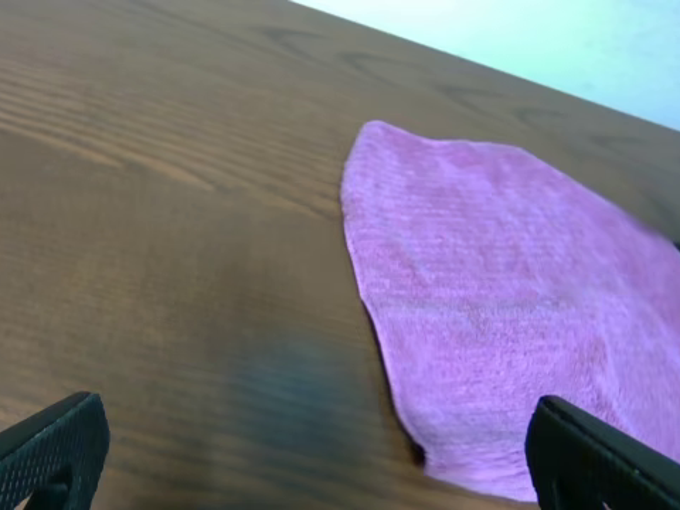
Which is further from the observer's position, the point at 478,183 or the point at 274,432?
the point at 478,183

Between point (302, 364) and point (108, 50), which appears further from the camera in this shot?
point (108, 50)

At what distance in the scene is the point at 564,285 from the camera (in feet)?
1.177

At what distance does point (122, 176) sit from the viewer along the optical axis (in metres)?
0.283

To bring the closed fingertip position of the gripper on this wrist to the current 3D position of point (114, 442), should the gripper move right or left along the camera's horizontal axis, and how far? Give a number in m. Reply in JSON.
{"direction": "left", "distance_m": 0.090}

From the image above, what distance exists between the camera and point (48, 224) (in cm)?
24.4

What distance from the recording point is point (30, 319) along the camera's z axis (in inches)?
8.24

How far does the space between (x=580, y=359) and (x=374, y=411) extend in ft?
0.516

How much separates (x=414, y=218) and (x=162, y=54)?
0.835 ft

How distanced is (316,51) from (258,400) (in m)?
0.378

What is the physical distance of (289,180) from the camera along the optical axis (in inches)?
13.07

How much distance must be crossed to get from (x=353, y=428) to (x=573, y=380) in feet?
0.510

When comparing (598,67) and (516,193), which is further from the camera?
(598,67)

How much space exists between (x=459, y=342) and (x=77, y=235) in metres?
0.231

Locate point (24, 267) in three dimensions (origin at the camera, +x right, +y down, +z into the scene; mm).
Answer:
(-161, 6, 224)

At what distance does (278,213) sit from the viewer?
0.308m

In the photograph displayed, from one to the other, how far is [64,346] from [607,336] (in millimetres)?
346

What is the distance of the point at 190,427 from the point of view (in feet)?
0.670

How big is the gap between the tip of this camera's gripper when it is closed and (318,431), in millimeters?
138

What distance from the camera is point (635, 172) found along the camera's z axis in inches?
21.17

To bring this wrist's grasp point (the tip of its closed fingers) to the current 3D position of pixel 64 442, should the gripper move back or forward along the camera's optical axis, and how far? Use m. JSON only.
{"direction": "back", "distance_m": 0.017}

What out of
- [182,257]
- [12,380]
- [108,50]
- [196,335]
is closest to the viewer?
[12,380]

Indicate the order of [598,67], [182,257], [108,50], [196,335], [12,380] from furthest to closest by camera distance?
[598,67] > [108,50] > [182,257] > [196,335] > [12,380]

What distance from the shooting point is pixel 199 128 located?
0.337 metres

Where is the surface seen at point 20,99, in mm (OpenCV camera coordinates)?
(-216, -105, 296)

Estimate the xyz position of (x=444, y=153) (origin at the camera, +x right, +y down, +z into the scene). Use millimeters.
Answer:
(91, -89, 412)

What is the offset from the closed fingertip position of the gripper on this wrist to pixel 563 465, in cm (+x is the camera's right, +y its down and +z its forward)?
(4.7, 0.4, -1.0)
